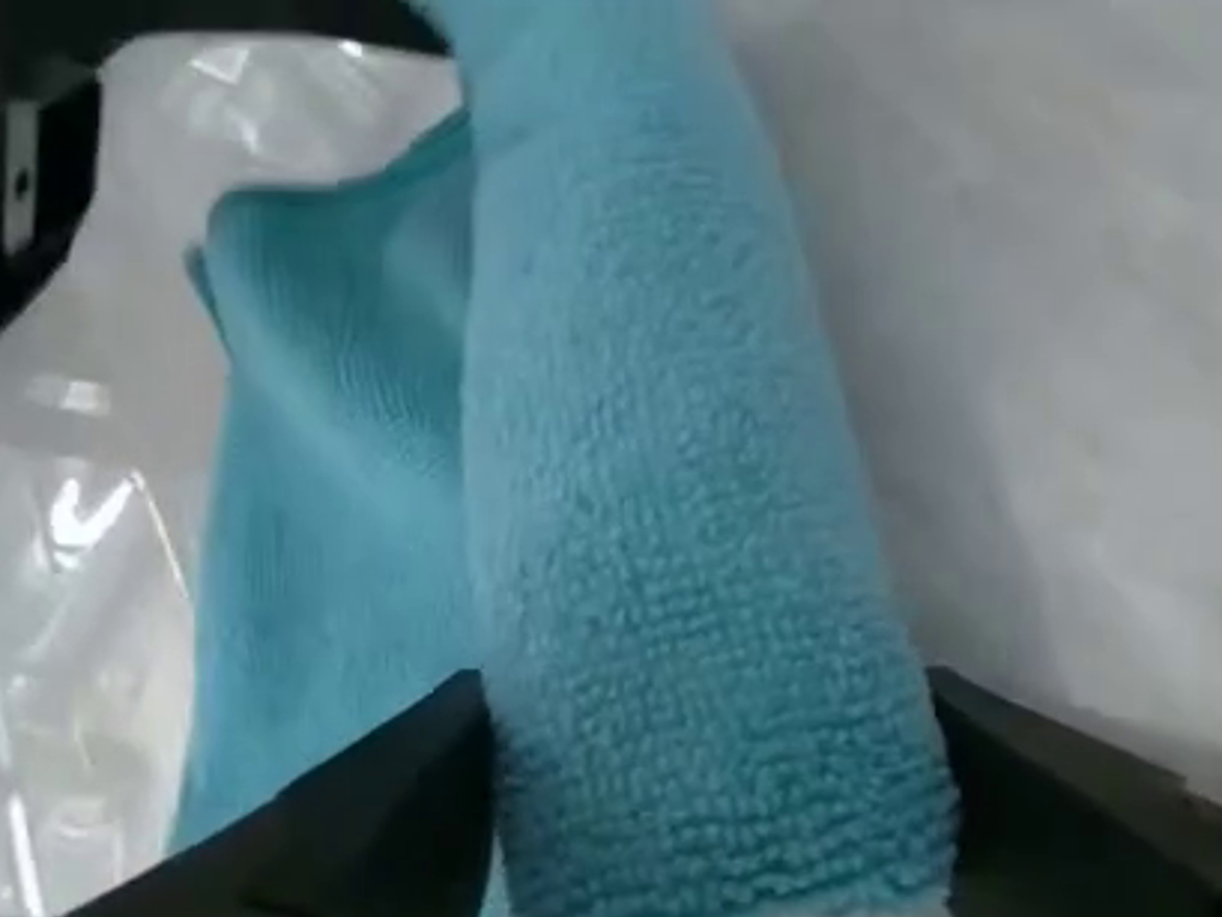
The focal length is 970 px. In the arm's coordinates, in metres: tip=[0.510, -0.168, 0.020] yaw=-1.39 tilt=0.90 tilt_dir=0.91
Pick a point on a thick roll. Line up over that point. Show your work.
Thick roll: pixel (685, 539)
Spot straight below the gripper: (722, 714)
Gap right in the picture ≈ 0.010 m (measured parallel to the ground, though from here the point appears left of the landing spot)
Gap up in the picture ≈ 0.014 m
Picture right, in the arm's axes = (cos(yaw), sin(yaw)) = (cos(-1.39), sin(-1.39)) = (0.180, -0.984)
Picture up, in the arm's axes = (-sin(yaw), cos(yaw)) = (0.984, 0.180)
Move = gap right × picture right + gap up × picture up = 0.010 × (0.180, -0.984) + 0.014 × (0.984, 0.180) = (0.016, -0.007) m
Target = tip + move = (0.510, -0.168) + (0.016, -0.007) = (0.526, -0.175) m
Distance to move = √(0.016² + (-0.007)²) = 0.017 m
Lined up already (within 0.02 m)? 0.017 < 0.02, so yes
